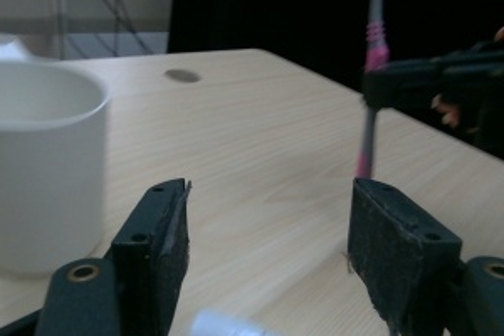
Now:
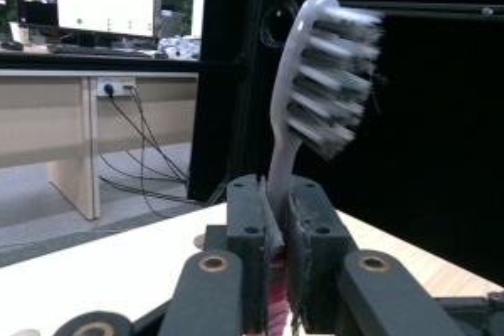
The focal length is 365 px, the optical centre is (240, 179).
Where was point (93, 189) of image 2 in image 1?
hidden
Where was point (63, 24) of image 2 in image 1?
out of view
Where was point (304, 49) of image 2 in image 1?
moved
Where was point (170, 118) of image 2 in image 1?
[146, 3]
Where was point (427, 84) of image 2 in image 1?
out of view
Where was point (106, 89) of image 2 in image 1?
out of view
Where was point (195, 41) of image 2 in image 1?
out of view
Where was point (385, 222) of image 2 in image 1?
hidden
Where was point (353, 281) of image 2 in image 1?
on the gripper
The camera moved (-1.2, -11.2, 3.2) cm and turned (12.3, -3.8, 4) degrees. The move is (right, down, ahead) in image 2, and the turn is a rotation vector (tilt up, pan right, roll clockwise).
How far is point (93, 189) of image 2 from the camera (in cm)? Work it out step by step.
In image 1: hidden, so can't triangulate
Estimated depth: about 163.2 cm
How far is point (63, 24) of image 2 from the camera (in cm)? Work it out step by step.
In image 1: out of view, so can't triangulate
Estimated depth: about 155.6 cm
